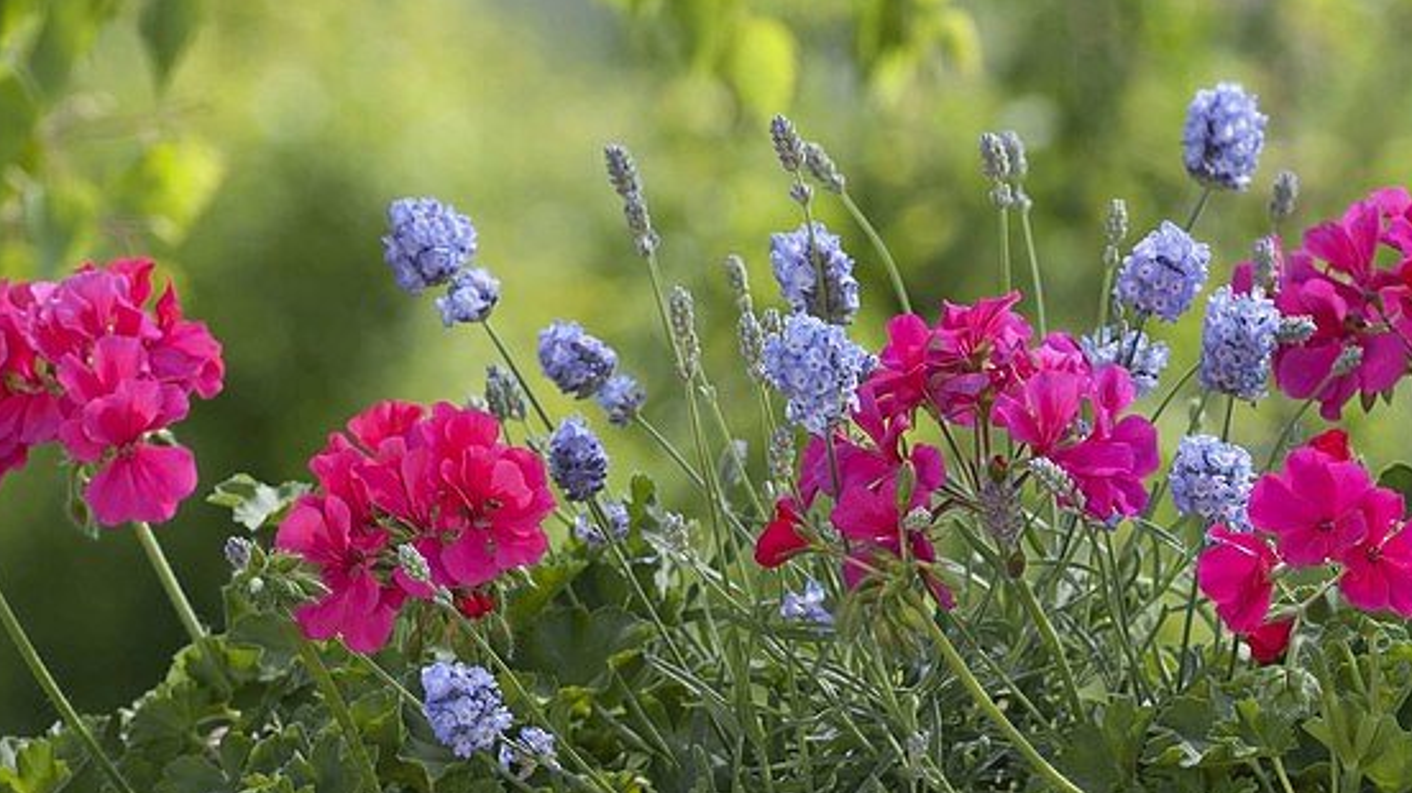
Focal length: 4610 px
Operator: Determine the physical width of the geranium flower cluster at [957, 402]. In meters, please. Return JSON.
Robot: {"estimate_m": 0.104}
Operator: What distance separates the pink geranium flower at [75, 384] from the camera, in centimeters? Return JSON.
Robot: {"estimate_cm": 149.3}
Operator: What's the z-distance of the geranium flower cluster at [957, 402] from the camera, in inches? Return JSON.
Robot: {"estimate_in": 56.1}
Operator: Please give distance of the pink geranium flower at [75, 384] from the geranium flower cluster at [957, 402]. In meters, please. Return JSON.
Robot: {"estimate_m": 0.292}
